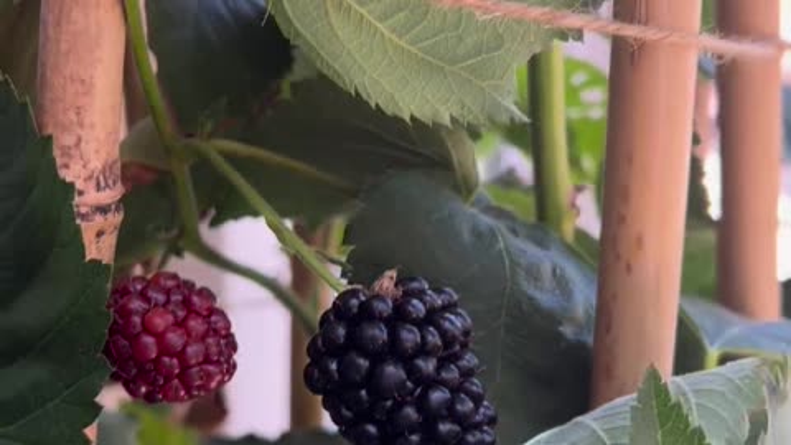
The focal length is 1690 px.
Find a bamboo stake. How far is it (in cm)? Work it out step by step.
Pixel: (300, 338)
Edge pixels: (302, 429), (310, 231)
Span in pixels = √((310 − 302)² + (429 − 231)²) = 198 px
Actual span ≈ 4.1 cm
Depth = focal length × actual span ÷ span in pixels = 1690 × 4.1 ÷ 198 = 35.0 cm
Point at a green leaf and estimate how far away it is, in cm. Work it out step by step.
Pixel: (325, 152)
Edge pixels: (131, 159), (473, 145)
Span in pixels = √((473 − 131)² + (159 − 145)²) = 342 px
Actual span ≈ 6.3 cm
Depth = focal length × actual span ÷ span in pixels = 1690 × 6.3 ÷ 342 = 31.1 cm
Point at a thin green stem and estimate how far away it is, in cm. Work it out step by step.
Pixel: (551, 142)
Edge pixels: (544, 51), (561, 236)
Span in pixels = √((561 − 544)² + (236 − 51)²) = 186 px
Actual span ≈ 3.3 cm
Depth = focal length × actual span ÷ span in pixels = 1690 × 3.3 ÷ 186 = 30.0 cm
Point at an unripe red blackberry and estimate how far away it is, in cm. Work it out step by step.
Pixel: (168, 338)
Edge pixels: (112, 289), (218, 386)
Span in pixels = √((218 − 112)² + (386 − 289)²) = 144 px
Actual span ≈ 2.2 cm
Depth = focal length × actual span ÷ span in pixels = 1690 × 2.2 ÷ 144 = 25.8 cm
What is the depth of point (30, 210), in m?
0.219
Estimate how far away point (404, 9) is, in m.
0.253
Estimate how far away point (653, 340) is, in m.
0.262
